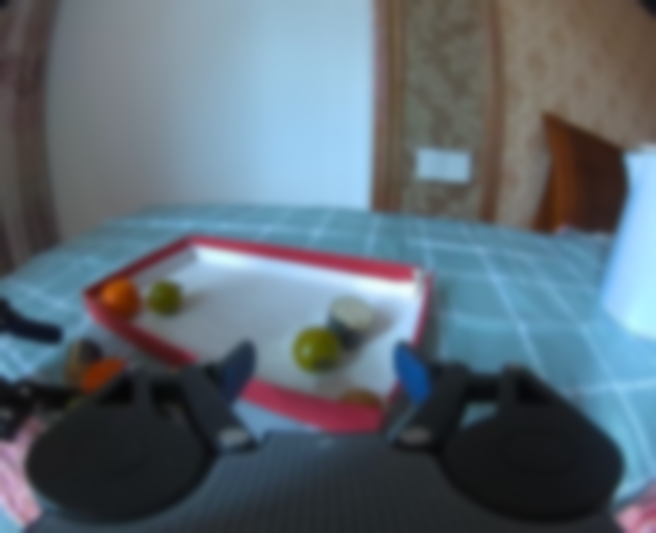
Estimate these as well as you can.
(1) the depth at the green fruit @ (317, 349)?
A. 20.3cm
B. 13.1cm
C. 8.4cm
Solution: A
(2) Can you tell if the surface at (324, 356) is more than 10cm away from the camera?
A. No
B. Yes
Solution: B
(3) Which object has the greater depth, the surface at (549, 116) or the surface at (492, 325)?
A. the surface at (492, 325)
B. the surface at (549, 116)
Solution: B
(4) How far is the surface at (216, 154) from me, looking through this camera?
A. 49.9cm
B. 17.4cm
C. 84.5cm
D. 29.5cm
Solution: C
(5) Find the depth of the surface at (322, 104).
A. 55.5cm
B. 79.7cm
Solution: B
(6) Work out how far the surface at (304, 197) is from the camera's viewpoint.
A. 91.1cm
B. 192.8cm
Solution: A
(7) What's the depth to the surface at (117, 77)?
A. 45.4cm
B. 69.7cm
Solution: B
